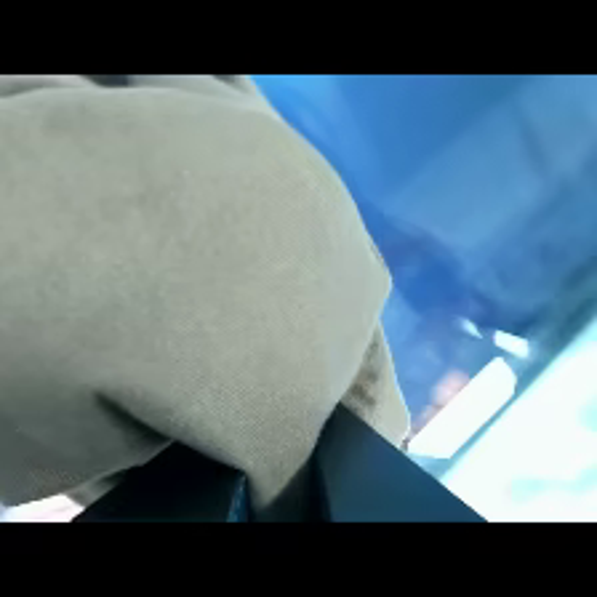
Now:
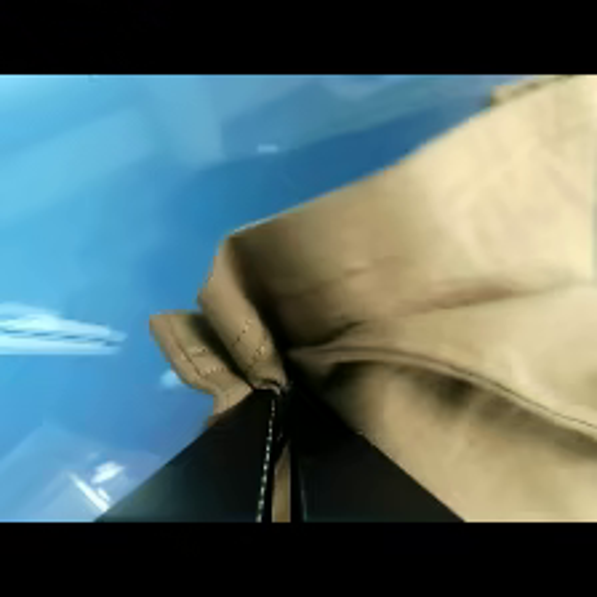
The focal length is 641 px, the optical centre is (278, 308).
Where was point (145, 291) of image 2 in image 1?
out of view
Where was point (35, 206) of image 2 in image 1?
out of view
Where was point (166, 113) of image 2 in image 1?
out of view
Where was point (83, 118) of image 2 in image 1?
out of view
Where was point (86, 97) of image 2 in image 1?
out of view
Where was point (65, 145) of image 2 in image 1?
out of view
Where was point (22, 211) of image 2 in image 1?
out of view
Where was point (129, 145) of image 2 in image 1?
out of view
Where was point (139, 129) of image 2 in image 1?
out of view
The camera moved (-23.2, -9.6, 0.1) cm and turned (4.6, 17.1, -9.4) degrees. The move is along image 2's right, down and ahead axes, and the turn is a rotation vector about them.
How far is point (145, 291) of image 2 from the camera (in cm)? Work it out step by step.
In image 1: out of view, so can't triangulate
Depth by eye ≈ 15.6 cm
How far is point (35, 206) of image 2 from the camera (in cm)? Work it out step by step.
In image 1: out of view, so can't triangulate
Depth by eye ≈ 13.9 cm
